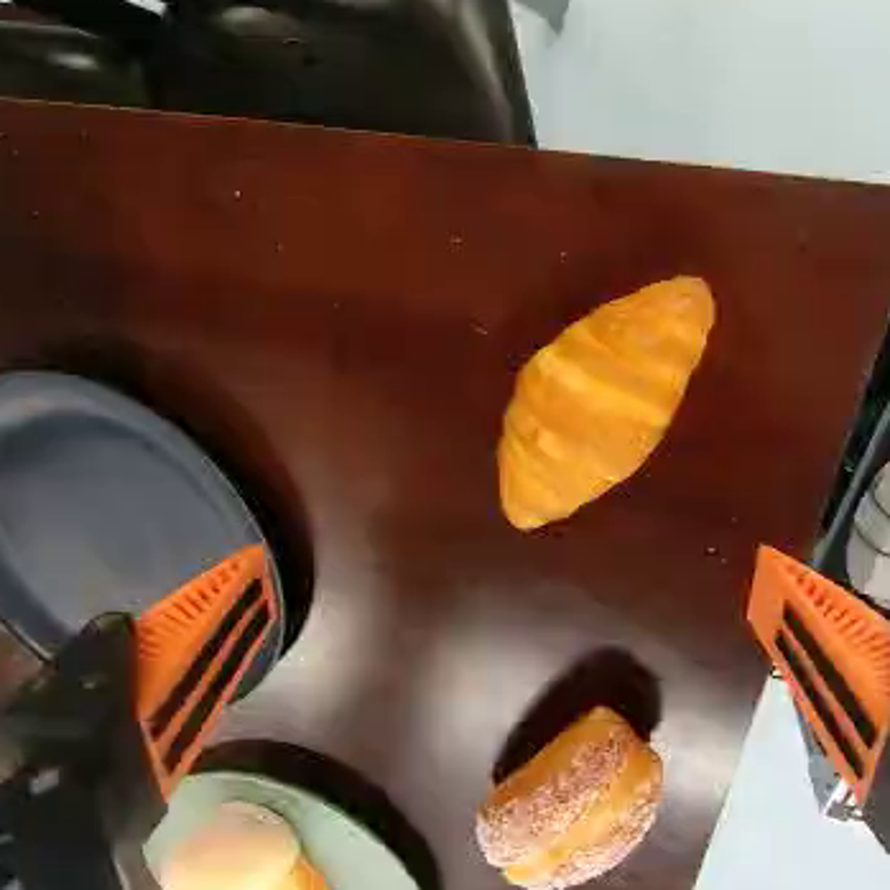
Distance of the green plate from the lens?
It's about 46.9 cm away.
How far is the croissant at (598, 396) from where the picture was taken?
I'd say 25.3 cm.
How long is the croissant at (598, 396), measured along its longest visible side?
around 12.1 cm
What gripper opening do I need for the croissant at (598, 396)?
6.2 cm wide.
